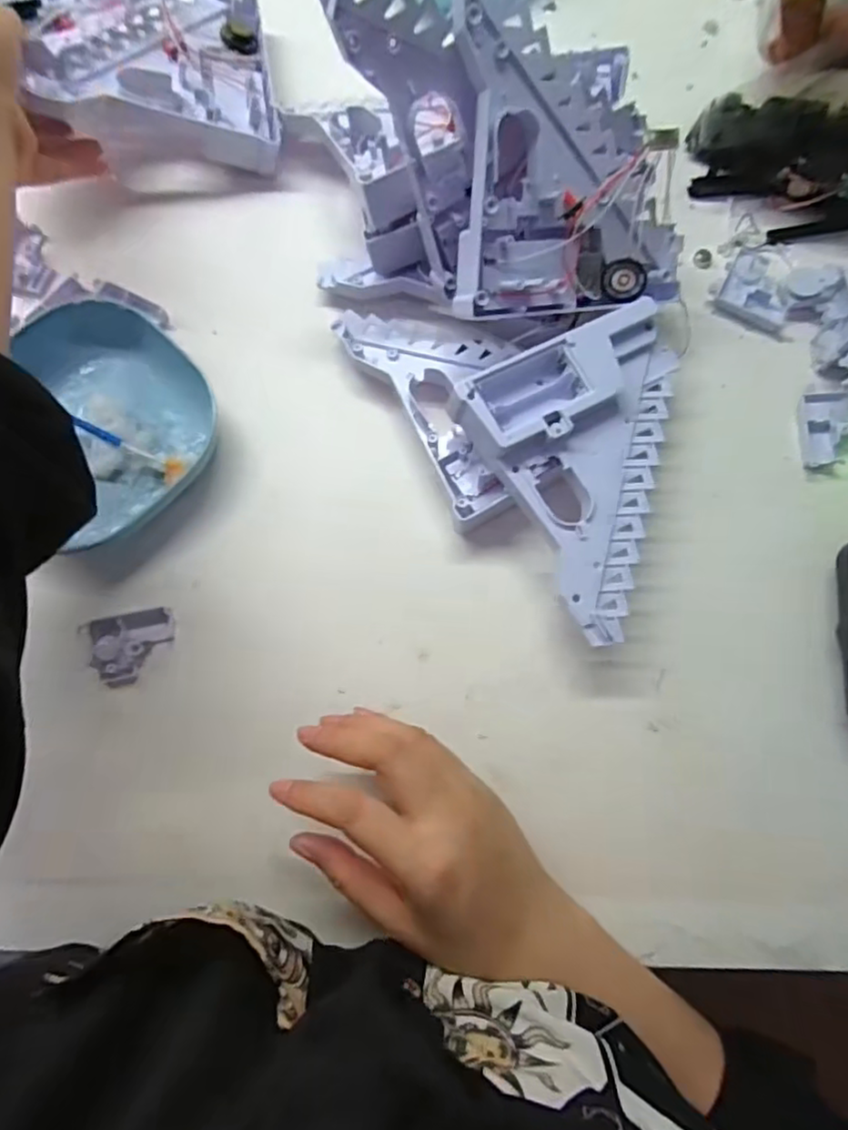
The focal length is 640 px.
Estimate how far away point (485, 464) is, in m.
0.34
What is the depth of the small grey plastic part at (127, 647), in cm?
35.9
